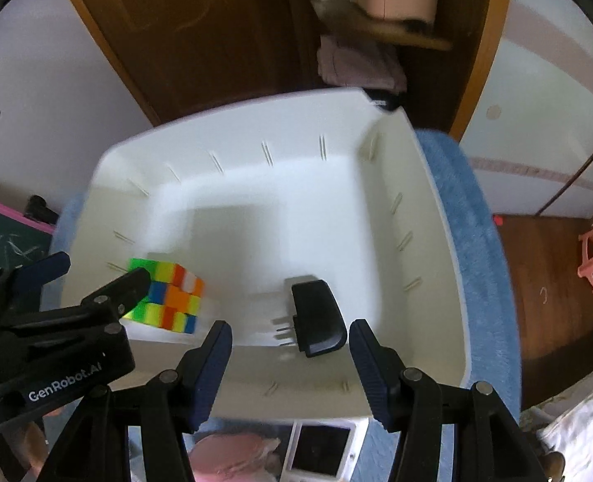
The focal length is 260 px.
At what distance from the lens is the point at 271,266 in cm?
22.6

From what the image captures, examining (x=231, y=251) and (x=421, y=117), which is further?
(x=421, y=117)

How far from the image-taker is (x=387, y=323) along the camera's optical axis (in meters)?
0.190

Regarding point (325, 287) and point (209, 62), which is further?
point (209, 62)

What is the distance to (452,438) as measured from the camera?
142mm

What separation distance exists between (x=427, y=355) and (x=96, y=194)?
1.033 ft

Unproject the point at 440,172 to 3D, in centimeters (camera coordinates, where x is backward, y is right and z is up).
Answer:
(-24.6, 16.0, 7.9)

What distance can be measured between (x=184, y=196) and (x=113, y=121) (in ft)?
3.142

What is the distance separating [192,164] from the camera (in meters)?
0.265

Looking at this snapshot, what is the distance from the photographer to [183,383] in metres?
0.066

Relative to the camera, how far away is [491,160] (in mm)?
589

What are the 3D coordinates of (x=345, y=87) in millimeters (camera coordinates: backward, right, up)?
(-648, 145, 454)

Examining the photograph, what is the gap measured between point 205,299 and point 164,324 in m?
0.057

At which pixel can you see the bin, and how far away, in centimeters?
(429,184), 15.5 centimeters

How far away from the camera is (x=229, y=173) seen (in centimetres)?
28.0

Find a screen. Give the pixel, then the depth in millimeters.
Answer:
(321,459), 140 millimeters

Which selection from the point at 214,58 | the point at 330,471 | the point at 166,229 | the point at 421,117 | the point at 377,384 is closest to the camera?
the point at 377,384

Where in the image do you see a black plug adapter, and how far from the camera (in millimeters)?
(317, 317), 173 millimeters

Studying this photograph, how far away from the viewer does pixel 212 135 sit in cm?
23.5

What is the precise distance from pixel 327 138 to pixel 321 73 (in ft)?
1.908
